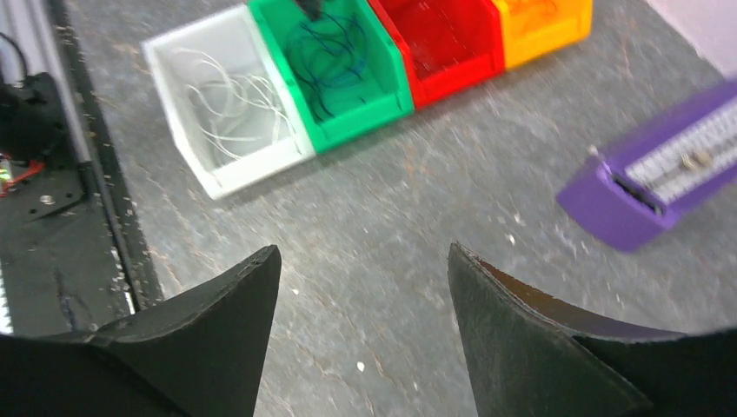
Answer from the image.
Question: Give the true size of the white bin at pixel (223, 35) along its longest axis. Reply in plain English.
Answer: The longest side of the white bin at pixel (223, 35) is approximately 18.7 cm.

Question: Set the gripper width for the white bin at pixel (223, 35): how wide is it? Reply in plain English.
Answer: A gripper closing on the white bin at pixel (223, 35) needs an opening of about 12.0 cm.

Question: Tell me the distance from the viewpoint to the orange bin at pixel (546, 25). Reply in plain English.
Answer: Looking through the camera, the orange bin at pixel (546, 25) is about 47.5 cm away.

